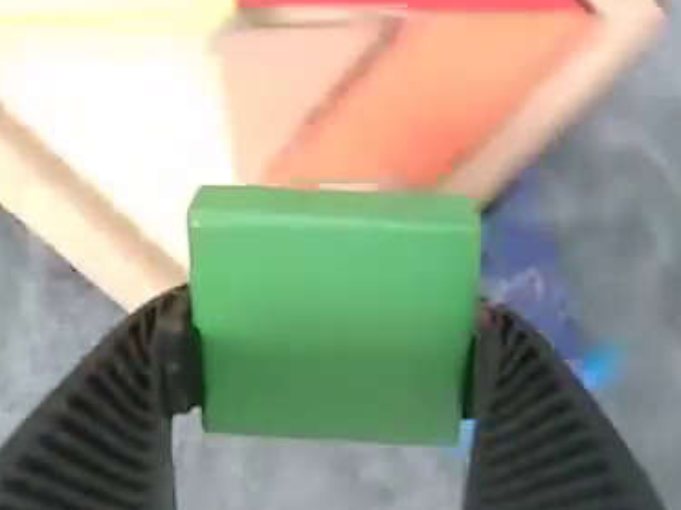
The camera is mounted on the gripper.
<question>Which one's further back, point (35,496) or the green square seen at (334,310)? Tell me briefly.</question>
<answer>The green square seen at (334,310) lies farther out.</answer>
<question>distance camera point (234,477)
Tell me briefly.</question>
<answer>Looks like 0.203 m.</answer>
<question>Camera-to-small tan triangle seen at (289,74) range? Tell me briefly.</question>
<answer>It's roughly 0.166 m from the lens.</answer>
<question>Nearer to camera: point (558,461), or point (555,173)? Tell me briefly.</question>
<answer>Point (558,461), I think.</answer>
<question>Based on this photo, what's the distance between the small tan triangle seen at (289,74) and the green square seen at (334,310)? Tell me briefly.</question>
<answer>0.067 m or so.</answer>
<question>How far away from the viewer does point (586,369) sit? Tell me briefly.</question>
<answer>Estimated at 0.192 m.</answer>
